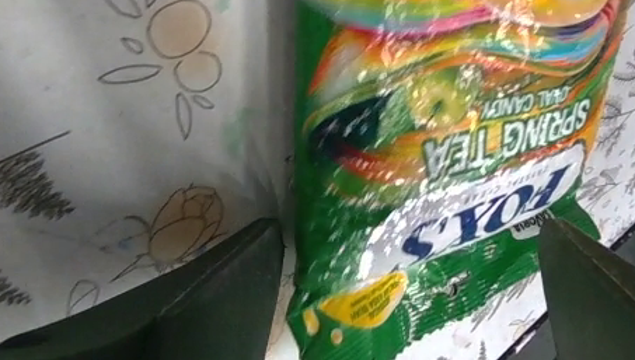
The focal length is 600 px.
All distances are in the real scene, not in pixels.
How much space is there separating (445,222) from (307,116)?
53mm

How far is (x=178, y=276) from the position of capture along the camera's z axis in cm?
10.8

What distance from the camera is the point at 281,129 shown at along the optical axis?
146mm

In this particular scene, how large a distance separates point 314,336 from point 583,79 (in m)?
0.10

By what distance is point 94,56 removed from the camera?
0.12 meters

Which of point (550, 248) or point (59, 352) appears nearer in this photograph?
point (59, 352)

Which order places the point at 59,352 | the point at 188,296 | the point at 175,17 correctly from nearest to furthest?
the point at 59,352, the point at 188,296, the point at 175,17

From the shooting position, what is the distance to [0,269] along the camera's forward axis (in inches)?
4.81

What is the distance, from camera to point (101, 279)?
5.31 inches

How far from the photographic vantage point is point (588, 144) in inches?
7.55

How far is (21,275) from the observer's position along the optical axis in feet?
0.41

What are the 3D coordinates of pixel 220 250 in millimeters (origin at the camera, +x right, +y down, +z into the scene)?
(-18, 13, 122)

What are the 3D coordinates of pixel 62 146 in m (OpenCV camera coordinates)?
(-0.046, -0.006, 0.119)

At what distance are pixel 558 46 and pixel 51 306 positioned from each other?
0.13m

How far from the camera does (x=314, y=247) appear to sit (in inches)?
5.66

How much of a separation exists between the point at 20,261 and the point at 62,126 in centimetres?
2.7

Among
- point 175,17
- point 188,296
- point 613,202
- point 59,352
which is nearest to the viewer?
point 59,352

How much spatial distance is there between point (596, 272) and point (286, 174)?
7.9 centimetres

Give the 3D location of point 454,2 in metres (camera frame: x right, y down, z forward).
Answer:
(0.030, -0.040, 0.129)

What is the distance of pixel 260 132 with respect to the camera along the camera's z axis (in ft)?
0.47

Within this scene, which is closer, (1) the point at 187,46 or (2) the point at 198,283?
(2) the point at 198,283

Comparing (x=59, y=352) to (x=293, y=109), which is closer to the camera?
(x=59, y=352)

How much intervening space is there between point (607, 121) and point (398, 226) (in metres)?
0.15
